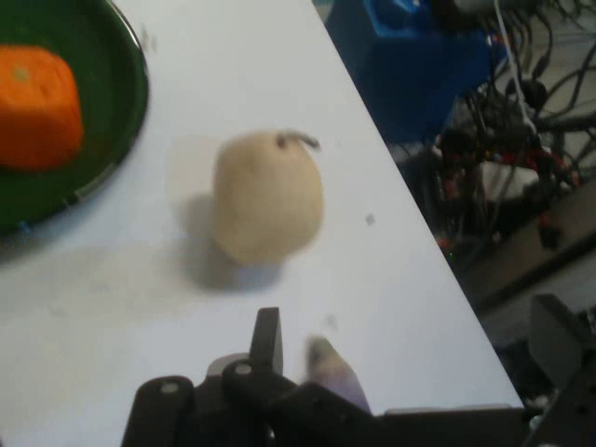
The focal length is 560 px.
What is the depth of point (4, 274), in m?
0.311
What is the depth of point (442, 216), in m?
0.761
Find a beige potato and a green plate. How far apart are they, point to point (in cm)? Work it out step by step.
Beige potato: pixel (268, 198), depth: about 30.1 cm
Green plate: pixel (112, 112), depth: about 36.5 cm
Offset in the image plane: about 11.9 cm
Depth offset = 36.5 - 30.1 = 6.4 cm
Distance = sqrt(offset in the image plane^2 + depth offset^2) = sqrt(11.9^2 + 6.4^2) = 13.5 cm
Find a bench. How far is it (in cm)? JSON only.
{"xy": [279, 93], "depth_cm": 44.1}
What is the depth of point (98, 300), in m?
0.322
